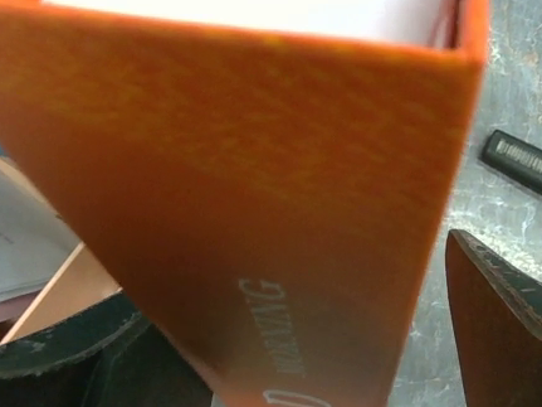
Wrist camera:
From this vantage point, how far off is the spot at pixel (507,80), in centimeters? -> Looks like 35.8 centimeters.
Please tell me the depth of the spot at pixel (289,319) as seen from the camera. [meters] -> The spot at pixel (289,319) sits about 0.078 meters away.
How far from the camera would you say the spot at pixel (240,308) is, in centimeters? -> Depth: 7.8 centimeters.
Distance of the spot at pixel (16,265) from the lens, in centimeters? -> Maybe 27.8 centimeters.
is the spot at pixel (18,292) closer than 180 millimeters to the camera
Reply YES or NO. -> NO
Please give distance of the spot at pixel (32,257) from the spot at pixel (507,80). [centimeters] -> ~31.2 centimeters
